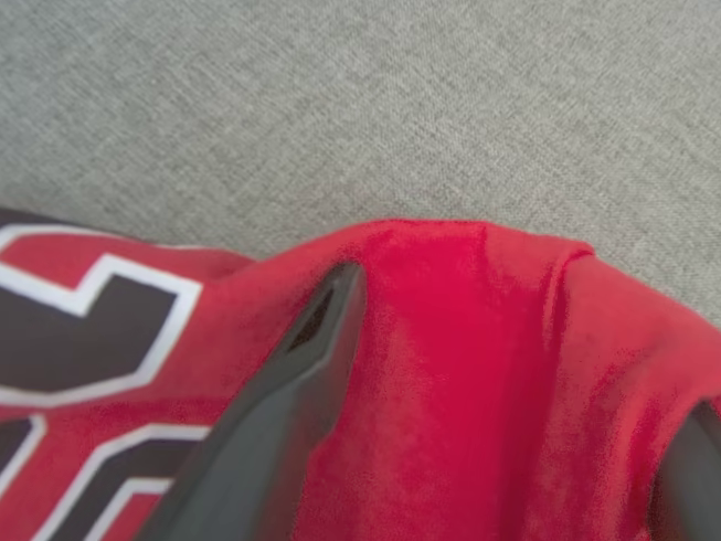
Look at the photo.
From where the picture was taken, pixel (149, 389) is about 0.118 m away.
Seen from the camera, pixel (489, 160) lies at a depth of 0.145 m.
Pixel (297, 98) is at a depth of 0.145 m.
